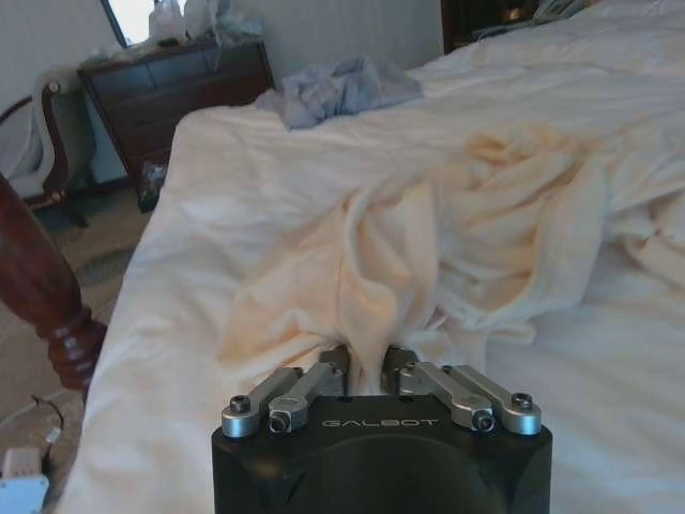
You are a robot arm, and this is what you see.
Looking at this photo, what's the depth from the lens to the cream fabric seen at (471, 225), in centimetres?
approx. 38.2 cm

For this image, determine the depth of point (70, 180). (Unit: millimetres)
approx. 2617 mm

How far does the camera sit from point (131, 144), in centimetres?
approx. 280.4 cm

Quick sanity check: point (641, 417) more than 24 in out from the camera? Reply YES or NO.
NO

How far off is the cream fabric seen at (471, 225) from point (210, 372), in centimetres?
approx. 25.8 cm

